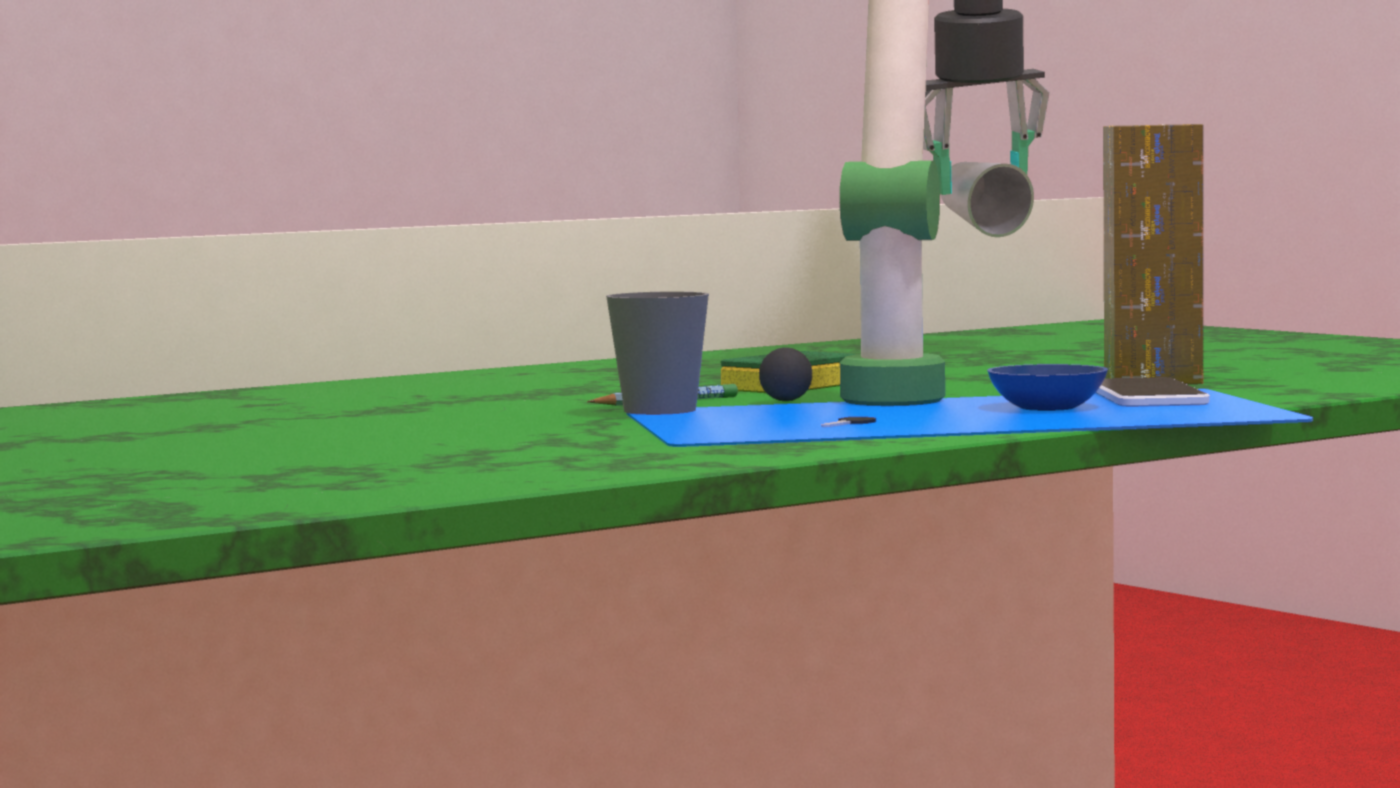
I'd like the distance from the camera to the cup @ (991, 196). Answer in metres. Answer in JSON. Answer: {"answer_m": 2.51}
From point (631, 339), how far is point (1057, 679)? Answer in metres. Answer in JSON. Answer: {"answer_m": 1.07}
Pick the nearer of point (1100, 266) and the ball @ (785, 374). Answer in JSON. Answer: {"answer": "ball @ (785, 374)"}
